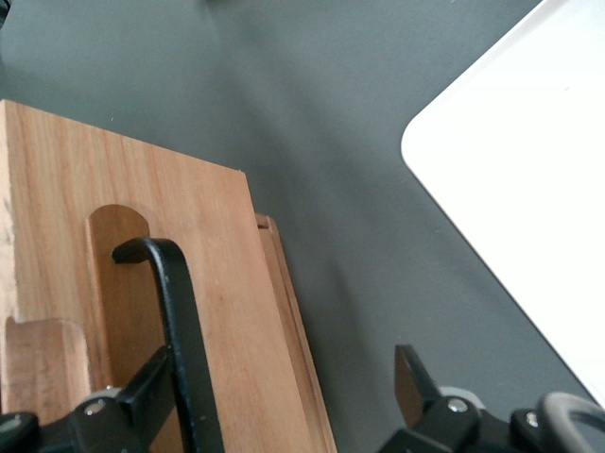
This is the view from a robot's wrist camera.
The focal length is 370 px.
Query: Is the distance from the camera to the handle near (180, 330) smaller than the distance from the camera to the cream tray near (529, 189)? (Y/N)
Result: Y.
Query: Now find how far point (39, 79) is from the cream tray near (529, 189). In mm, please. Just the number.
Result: 999
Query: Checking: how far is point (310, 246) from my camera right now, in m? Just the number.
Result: 0.421
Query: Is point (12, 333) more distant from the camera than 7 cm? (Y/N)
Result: Y.
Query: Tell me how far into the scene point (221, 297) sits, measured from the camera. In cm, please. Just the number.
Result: 21.8
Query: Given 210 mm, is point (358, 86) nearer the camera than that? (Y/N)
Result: N.
